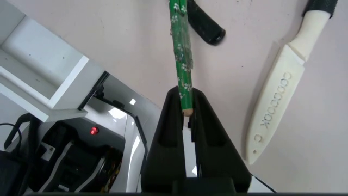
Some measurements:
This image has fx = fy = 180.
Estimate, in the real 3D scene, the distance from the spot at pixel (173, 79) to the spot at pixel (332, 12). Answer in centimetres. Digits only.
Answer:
23.2
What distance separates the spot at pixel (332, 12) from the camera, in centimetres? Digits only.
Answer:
23.5
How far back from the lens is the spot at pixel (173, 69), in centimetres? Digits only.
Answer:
25.3
